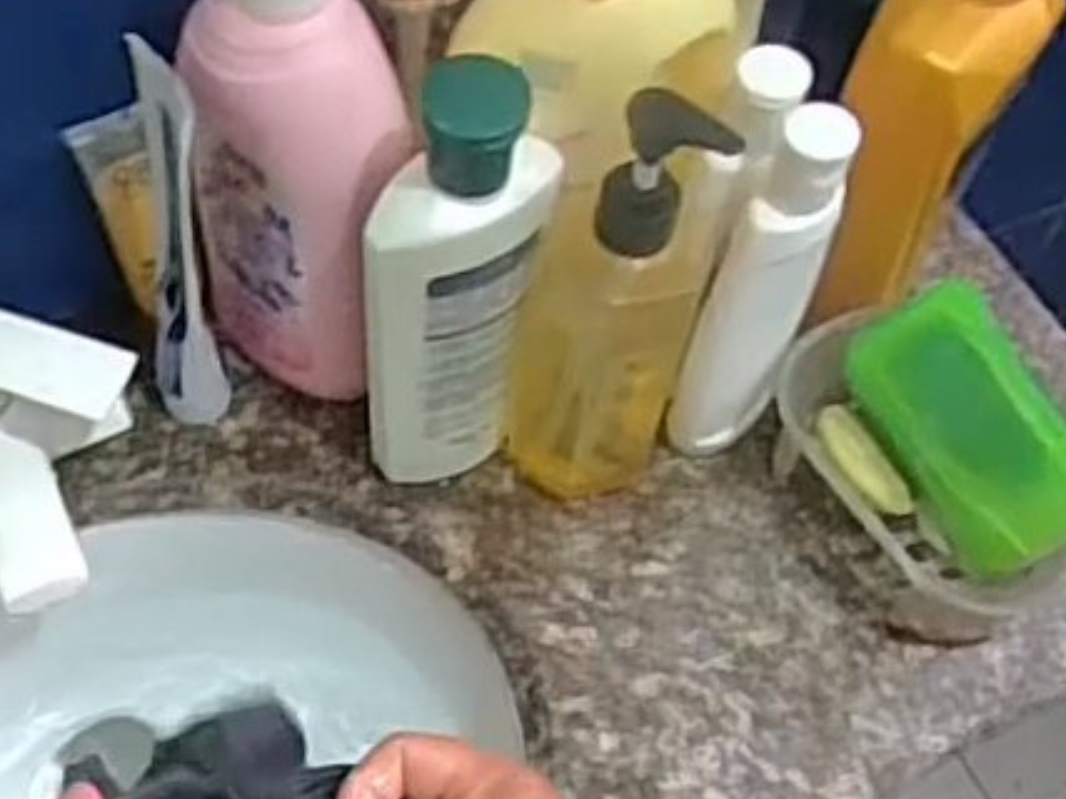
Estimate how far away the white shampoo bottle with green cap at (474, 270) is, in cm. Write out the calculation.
Endpoints: (498, 57), (400, 486)
True size ≈ 17.9 cm
Apparent size = √((498 - 400)² + (486 - 57)²) = 440 px
Focal length ≈ 1430 px
Depth = focal length · true size / apparent size = 1430 · 17.9 / 440 = 58.2 cm
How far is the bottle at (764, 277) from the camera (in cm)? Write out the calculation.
Endpoints: (833, 103), (699, 455)
True size ≈ 16.0 cm
Apparent size = √((833 - 699)² + (455 - 103)²) = 377 px
Depth = focal length · true size / apparent size = 1430 · 16.0 / 377 = 60.7 cm
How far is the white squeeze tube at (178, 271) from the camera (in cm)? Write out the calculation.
Endpoints: (147, 41), (198, 426)
True size ≈ 17.0 cm
Apparent size = √((198 - 147)² + (426 - 41)²) = 388 px
Depth = focal length · true size / apparent size = 1430 · 17.0 / 388 = 62.7 cm
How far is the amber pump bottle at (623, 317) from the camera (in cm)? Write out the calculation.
Endpoints: (679, 94), (549, 495)
True size ≈ 17.2 cm
Apparent size = √((679 - 549)² + (495 - 94)²) = 422 px
Depth = focal length · true size / apparent size = 1430 · 17.2 / 422 = 58.3 cm
